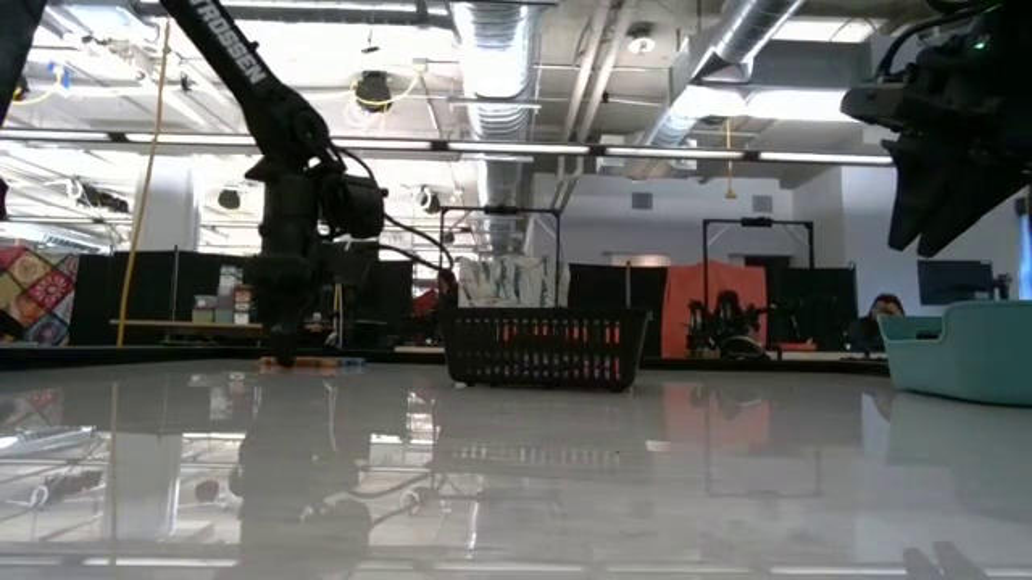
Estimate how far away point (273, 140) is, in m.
0.566
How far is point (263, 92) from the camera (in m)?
0.554
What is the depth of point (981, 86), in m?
0.339
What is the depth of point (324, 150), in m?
0.578
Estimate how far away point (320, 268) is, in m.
0.561
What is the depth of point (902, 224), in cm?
38.3
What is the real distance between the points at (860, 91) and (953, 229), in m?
0.128
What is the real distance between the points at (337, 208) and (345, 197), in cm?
1.8
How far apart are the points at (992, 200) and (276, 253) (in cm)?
56.3
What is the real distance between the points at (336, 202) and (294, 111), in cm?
10.3
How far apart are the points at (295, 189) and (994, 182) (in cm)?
60.1
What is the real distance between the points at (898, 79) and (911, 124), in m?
0.033
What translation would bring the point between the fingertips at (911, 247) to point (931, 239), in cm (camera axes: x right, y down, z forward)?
1.3, -0.6, -0.1
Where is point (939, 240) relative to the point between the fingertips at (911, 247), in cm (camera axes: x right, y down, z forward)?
1.5, -0.4, -0.7
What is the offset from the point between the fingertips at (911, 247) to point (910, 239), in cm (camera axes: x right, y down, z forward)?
-1.2, -0.5, -1.4
